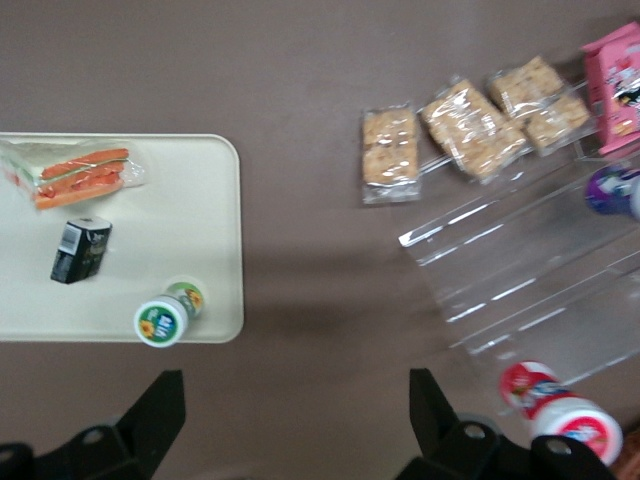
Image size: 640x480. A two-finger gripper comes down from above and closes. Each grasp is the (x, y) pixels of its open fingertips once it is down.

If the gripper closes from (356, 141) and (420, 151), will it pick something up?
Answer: Yes

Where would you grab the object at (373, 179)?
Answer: [[352, 155], [421, 152]]

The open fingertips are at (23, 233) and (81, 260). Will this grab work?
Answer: No

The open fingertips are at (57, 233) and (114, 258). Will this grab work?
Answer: Yes

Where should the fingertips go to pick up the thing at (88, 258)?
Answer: [[55, 241], [112, 261]]

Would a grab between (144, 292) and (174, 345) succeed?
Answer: Yes

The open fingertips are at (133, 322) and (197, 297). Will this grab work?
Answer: Yes

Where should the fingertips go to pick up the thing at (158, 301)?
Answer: [[144, 292], [190, 338]]

